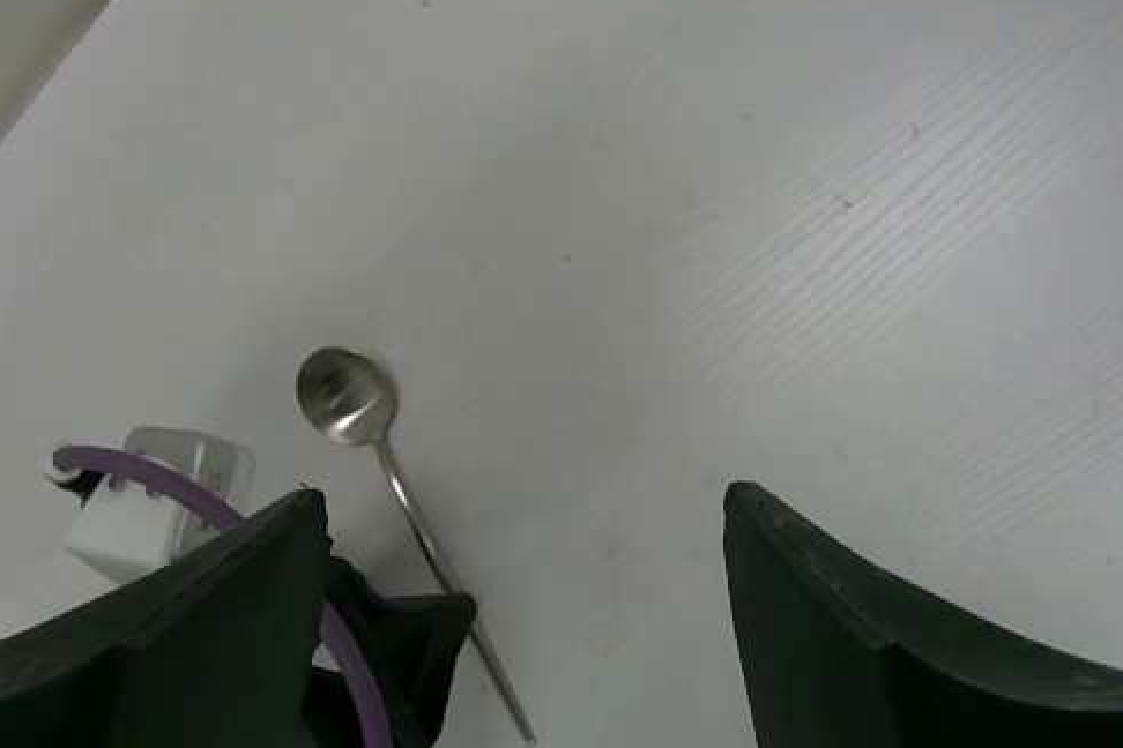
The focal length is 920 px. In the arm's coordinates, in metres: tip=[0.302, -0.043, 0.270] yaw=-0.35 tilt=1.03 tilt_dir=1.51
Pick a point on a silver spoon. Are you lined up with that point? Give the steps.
Silver spoon: at (345, 391)
Going straight down, the gripper lands at: (803, 482)
Error right in the picture: about -0.211 m
Error up in the picture: about 0.045 m
Picture right, in the arm's axes = (cos(yaw), sin(yaw)) = (cos(-0.35), sin(-0.35)) = (0.939, -0.343)
Picture up, in the arm's axes = (-sin(yaw), cos(yaw)) = (0.343, 0.939)
Move = error right * picture right + error up * picture up = -0.211 * (0.939, -0.343) + 0.045 * (0.343, 0.939) = (-0.183, 0.115) m
Goal = tip + move = (0.302, -0.043) + (-0.183, 0.115) = (0.119, 0.072) m
Length of the move = sqrt((-0.183)^2 + 0.115^2) = 0.216 m
Lined up (within 0.02 m)? 0.216 >= 0.02, so no
